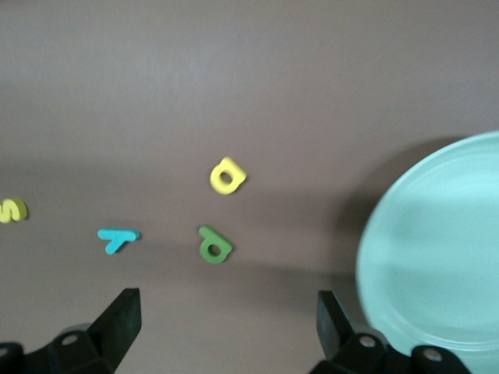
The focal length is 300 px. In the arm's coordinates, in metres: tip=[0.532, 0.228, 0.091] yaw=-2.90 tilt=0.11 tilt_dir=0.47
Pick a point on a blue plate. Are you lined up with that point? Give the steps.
Blue plate: at (429, 259)
Where the gripper would land: (249, 241)
Error right in the image ≈ 0.146 m
Error up in the image ≈ -0.010 m
Image right, in the arm's axes = (cos(yaw), sin(yaw)) = (cos(-2.90), sin(-2.90)) = (-0.971, -0.239)
Image up, in the arm's axes = (-sin(yaw), cos(yaw)) = (0.239, -0.971)
Move = error right × image right + error up × image up = 0.146 × (-0.971, -0.239) + (-0.010) × (0.239, -0.971) = (-0.144, -0.025) m
New position = tip + move = (0.532, 0.228) + (-0.144, -0.025) = (0.388, 0.203) m
Distance to move = √((-0.144)² + (-0.025)²) = 0.146 m
Lined up (within 0.02 m)? 0.146 ≥ 0.02, so no
